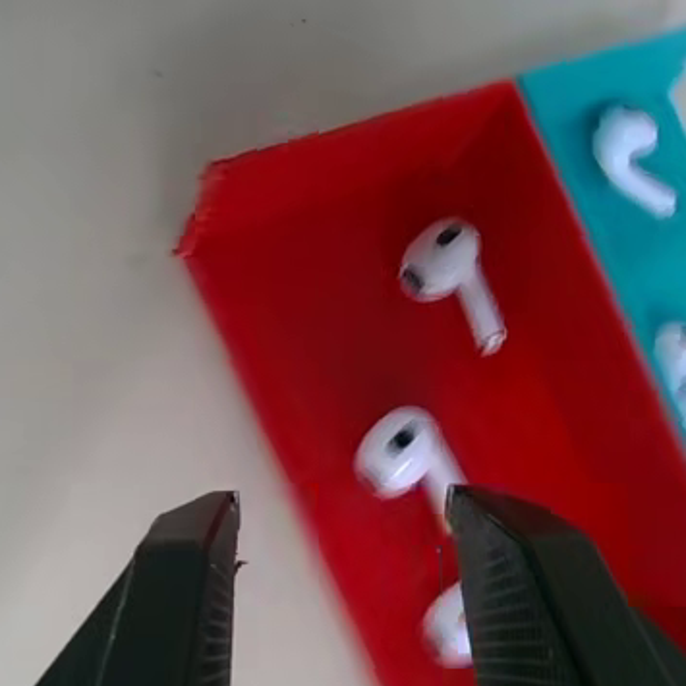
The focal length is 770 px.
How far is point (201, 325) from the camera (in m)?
0.186
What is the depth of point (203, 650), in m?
0.068
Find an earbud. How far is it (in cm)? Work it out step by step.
Position in the image: (625, 138)
Edges: (616, 106), (644, 207)
Span in pixels = √((644 − 616)² + (207 − 106)²) = 105 px
True span ≈ 3.0 cm
Depth = focal length × true span ÷ span in pixels = 770 × 3.0 ÷ 105 = 22.0 cm
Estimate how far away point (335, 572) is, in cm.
18.6
